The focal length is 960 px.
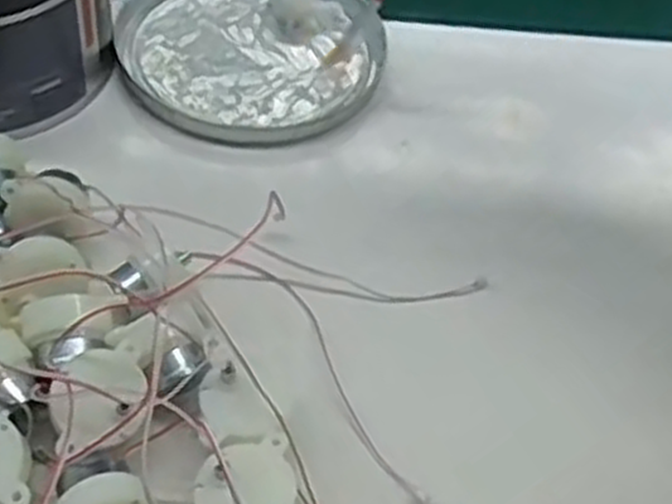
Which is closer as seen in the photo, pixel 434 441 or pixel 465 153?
pixel 434 441

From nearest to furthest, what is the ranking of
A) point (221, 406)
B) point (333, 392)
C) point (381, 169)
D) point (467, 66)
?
point (221, 406) < point (333, 392) < point (381, 169) < point (467, 66)

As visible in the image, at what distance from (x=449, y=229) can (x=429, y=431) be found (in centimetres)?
9.9

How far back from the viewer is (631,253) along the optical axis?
41.3 cm

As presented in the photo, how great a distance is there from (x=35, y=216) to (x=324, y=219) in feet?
0.39

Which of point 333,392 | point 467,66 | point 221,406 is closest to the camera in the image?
point 221,406

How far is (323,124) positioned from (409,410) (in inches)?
5.96

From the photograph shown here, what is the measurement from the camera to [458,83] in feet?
1.55

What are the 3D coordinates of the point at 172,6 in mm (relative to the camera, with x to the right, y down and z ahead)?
(-84, -126, 491)

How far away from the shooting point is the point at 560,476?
339 millimetres

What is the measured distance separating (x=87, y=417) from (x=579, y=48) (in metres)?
0.32

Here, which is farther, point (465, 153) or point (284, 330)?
point (465, 153)

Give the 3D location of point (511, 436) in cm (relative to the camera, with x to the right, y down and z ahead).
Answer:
(6.3, 6.7, 34.8)

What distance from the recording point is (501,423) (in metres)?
0.35

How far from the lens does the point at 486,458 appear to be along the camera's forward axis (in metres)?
0.34

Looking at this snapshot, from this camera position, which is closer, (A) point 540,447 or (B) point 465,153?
(A) point 540,447

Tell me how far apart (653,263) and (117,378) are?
0.755 feet

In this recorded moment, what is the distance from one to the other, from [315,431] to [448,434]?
0.05 m

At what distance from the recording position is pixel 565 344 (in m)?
0.38

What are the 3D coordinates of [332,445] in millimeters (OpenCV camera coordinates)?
(-1, 69, 339)

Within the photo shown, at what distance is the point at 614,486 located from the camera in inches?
13.38

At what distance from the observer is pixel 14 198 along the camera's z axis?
0.36 meters

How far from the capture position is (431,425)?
348 millimetres
